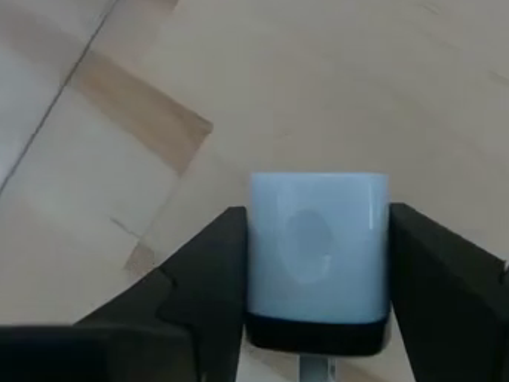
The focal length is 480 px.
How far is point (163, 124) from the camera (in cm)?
12.7
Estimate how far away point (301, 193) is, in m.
0.093
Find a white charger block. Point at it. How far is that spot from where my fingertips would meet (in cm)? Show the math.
Where the fingertips would meet: at (321, 228), depth ~ 11.0 cm
White charger block: at (318, 237), depth ~ 9.2 cm
Forward = object depth - fingertip depth = 9.2 - 11.0 = -1.8 cm
Right of the fingertips ~ -0.2 cm
Down from the fingertips ~ -0.1 cm
Total distance = sqrt(forward**2 + right**2 + down**2) = sqrt((-1.8)**2 + (-0.2)**2 + (-0.1)**2) = 1.8 cm
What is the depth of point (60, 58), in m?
0.130
